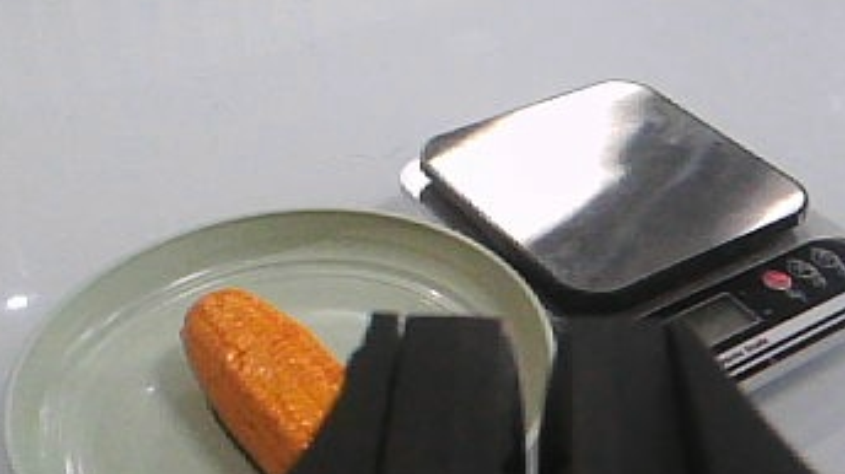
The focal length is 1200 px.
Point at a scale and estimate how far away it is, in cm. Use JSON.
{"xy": [634, 212], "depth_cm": 51.8}
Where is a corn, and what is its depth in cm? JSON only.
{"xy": [268, 376], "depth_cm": 41.1}
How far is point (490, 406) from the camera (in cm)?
9.7
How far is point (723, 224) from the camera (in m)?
0.514
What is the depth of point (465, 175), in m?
0.538
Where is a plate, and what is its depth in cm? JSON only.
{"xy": [121, 455], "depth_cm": 42.5}
